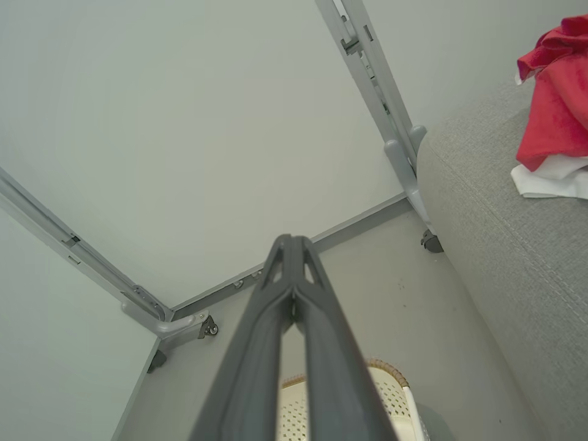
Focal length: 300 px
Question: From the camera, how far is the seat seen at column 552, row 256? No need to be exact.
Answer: 0.24 m.

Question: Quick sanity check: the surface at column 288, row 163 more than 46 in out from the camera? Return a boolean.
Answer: False

